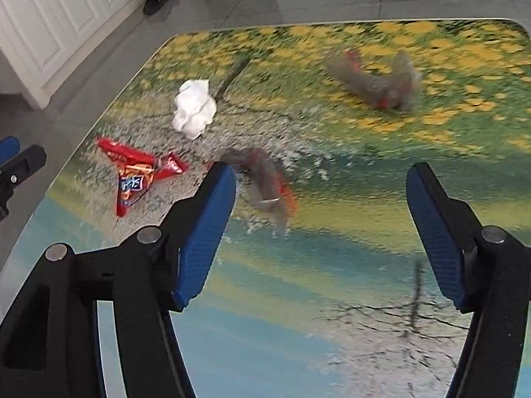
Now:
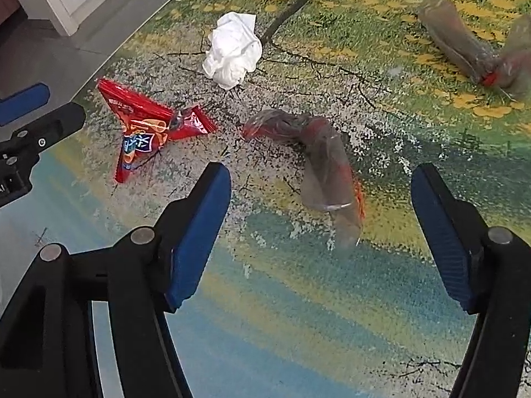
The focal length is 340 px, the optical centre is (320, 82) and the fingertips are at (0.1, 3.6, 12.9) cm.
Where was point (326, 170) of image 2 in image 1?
[264, 184]
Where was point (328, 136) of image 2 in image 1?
[263, 160]
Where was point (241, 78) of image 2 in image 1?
[202, 129]
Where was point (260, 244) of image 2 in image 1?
[228, 241]
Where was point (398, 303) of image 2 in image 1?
[326, 267]
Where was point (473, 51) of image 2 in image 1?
[367, 84]
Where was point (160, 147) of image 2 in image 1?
[148, 186]
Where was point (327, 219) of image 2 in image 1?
[272, 218]
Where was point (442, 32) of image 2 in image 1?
[344, 74]
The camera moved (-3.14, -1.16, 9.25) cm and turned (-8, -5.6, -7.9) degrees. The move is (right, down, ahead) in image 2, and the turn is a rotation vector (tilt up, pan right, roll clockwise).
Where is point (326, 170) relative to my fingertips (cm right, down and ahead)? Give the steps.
Match in image 1: (264, 184)
Lens distortion: too large to triangulate
Depth ≈ 18.7 cm
Right of the camera = (x − centre x) × depth / focal length = (326 − 320) × 18.7 / 340 = 0.3 cm
Down from the camera = (y − centre y) × depth / focal length = (170 − 82) × 18.7 / 340 = 4.8 cm
From the fingertips = (right, down, depth) − fingertips = (0.3, 4.8, 18.7) − (0.1, 3.6, 12.9) = (0.2, 1.2, 5.8) cm
Between the fingers? no
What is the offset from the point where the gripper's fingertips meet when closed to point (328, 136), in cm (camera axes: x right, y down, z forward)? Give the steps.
Match in image 1: (263, 160)
Lens distortion: too large to triangulate
Depth ≈ 20.4 cm
Right of the camera = (x − centre x) × depth / focal length = (328 − 320) × 20.4 / 340 = 0.5 cm
Down from the camera = (y − centre y) × depth / focal length = (136 − 82) × 20.4 / 340 = 3.2 cm
From the fingertips = (right, down, depth) − fingertips = (0.5, 3.2, 20.4) − (0.1, 3.6, 12.9) = (0.4, -0.4, 7.5) cm
Between the fingers? no
